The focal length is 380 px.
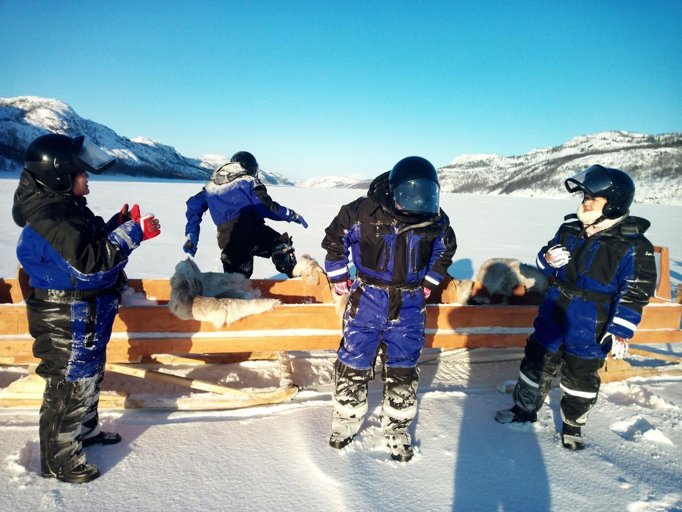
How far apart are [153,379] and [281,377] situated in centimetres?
99

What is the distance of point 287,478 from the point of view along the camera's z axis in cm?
215

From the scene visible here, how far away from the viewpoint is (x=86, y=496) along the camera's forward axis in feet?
6.48

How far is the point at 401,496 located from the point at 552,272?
5.94ft

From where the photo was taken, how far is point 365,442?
2.51 metres

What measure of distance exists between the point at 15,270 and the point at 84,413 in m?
5.43

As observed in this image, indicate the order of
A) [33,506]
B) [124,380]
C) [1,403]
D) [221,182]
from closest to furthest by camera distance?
1. [33,506]
2. [1,403]
3. [124,380]
4. [221,182]

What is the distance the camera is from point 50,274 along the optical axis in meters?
1.90

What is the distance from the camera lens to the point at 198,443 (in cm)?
243

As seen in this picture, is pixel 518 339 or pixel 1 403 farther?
pixel 518 339

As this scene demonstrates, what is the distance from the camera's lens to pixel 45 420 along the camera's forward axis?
2.03 m

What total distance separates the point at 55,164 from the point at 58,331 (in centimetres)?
85

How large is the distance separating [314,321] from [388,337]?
0.82 m

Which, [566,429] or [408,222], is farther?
[566,429]

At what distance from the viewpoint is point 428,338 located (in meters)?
3.22

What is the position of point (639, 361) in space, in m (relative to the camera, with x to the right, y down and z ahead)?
(3.17, 1.12, 4.04)

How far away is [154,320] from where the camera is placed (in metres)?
2.78

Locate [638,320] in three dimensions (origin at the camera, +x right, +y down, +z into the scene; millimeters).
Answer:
(1821, 395, 2324)

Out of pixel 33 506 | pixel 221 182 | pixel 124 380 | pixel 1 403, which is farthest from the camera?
pixel 221 182

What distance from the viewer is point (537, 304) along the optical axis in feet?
12.3

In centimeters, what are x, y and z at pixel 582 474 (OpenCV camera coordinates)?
(148, 134, 233)

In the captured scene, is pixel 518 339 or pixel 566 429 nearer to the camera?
pixel 566 429

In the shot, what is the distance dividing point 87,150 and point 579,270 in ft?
9.90
